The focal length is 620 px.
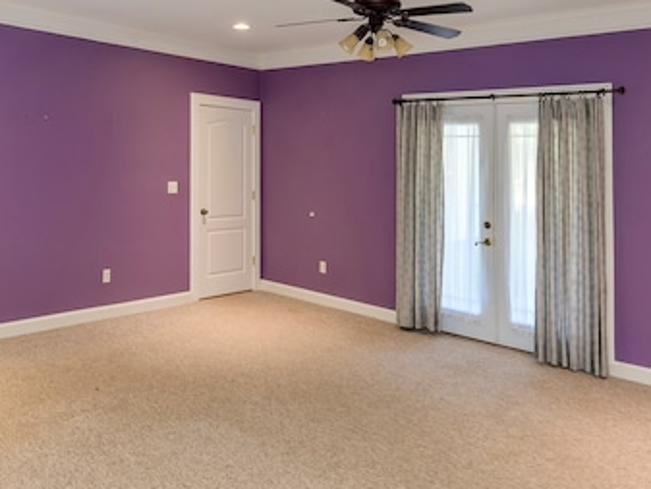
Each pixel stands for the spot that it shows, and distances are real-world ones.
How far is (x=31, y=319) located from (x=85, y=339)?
54 centimetres

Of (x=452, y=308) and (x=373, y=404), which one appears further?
(x=452, y=308)

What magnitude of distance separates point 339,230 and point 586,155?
2.55 meters

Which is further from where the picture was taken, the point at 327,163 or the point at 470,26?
the point at 327,163

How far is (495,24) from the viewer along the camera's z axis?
17.9ft

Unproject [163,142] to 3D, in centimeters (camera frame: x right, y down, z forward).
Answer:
(-169, -106, 622)

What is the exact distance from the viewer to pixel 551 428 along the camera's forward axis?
404 centimetres

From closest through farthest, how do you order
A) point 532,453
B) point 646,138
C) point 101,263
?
point 532,453, point 646,138, point 101,263

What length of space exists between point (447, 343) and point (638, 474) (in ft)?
7.64

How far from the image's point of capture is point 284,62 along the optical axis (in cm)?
696

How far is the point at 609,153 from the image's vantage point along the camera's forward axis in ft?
16.4

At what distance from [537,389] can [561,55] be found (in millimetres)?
2616

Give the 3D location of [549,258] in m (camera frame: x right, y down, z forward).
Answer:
(1.73, 0.09, 5.23)

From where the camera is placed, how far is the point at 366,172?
6.43m

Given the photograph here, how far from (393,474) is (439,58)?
3906 mm

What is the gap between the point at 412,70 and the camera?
19.7 feet

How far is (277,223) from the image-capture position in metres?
7.27

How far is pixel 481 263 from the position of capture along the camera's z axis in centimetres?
575

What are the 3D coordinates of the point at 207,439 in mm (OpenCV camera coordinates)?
(-675, 1087, 3525)

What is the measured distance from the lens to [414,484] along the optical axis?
3204 millimetres

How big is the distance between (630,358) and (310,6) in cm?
361

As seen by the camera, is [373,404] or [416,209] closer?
[373,404]

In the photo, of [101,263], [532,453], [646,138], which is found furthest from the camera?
[101,263]
